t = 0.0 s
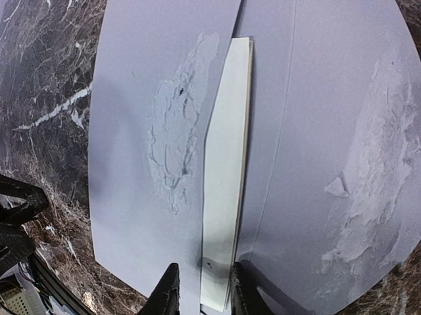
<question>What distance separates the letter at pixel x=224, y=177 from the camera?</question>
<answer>9 centimetres</answer>
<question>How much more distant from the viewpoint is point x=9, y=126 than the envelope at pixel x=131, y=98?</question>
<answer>13 centimetres</answer>
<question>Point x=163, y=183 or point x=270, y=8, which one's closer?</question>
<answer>Point x=270, y=8</answer>
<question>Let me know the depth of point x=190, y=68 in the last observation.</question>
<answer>9 centimetres</answer>
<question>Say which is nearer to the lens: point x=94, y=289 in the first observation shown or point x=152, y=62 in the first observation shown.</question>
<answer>Point x=152, y=62 in the first observation shown</answer>
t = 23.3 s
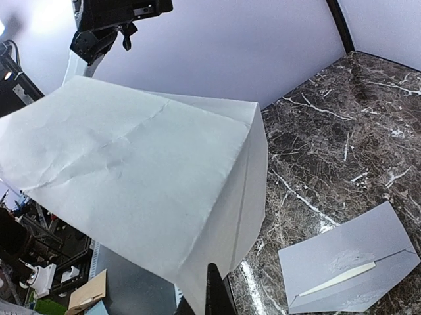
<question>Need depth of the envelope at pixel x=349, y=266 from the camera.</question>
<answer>27 centimetres</answer>
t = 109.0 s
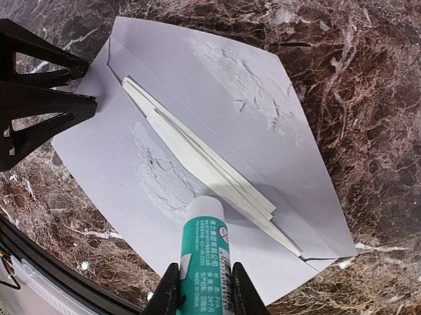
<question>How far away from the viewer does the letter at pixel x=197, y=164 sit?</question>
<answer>13 centimetres</answer>
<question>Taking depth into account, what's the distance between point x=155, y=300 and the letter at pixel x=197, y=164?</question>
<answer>8 centimetres</answer>
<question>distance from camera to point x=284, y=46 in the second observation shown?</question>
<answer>66 centimetres</answer>
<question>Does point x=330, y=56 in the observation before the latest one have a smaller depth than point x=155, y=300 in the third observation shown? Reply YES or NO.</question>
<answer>NO</answer>
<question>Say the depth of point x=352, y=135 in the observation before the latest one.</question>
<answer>43 centimetres</answer>
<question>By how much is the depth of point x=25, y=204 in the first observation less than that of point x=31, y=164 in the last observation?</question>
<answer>8 centimetres</answer>
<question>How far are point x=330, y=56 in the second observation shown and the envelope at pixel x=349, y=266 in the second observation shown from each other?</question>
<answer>74 centimetres</answer>
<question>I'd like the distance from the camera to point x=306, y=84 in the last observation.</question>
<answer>11 centimetres</answer>
